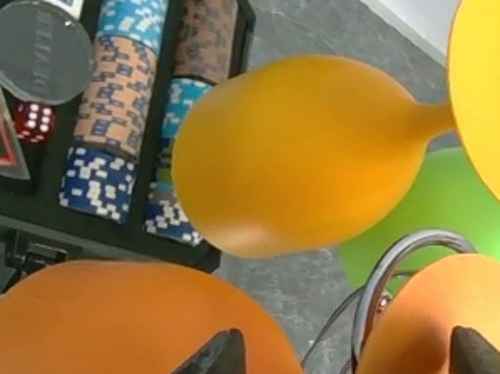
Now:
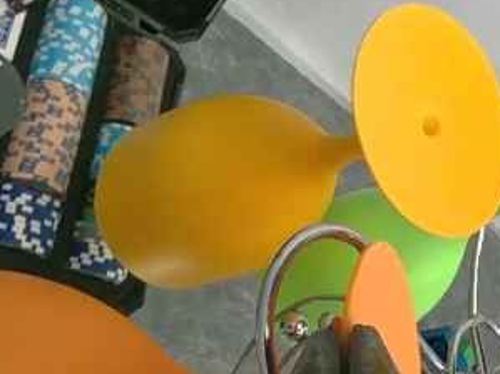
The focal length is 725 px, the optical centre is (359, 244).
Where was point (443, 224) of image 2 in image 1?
out of view
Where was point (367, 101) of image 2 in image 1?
[463, 70]
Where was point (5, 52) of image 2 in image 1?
[72, 10]
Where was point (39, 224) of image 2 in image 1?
[113, 189]
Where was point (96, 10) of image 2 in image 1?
out of view
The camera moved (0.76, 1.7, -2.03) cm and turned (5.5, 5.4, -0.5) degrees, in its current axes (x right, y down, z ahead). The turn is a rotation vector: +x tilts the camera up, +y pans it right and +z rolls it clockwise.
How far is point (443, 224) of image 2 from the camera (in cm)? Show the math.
Same point in image 1: out of view, so can't triangulate
Depth ≈ 22.4 cm
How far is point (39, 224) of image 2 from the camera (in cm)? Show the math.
Same point in image 1: (113, 189)
Lens distortion: small
Corrected for the turn = (113, 189) rotated by (-5.5, -5.4, 0.5) degrees = (35, 255)
Shift in y = 255 - 224 = 31 px
Pixels from centre = 255 - 244 = 11 px
Depth = (focal length × move down - pixels from centre × move ahead) / shift = (725 × 1.7 - 11 × (-2.03)) / 31 = (1232.5 - (-22.33)) / 31 = 1254.83 / 31 = 40.5 cm
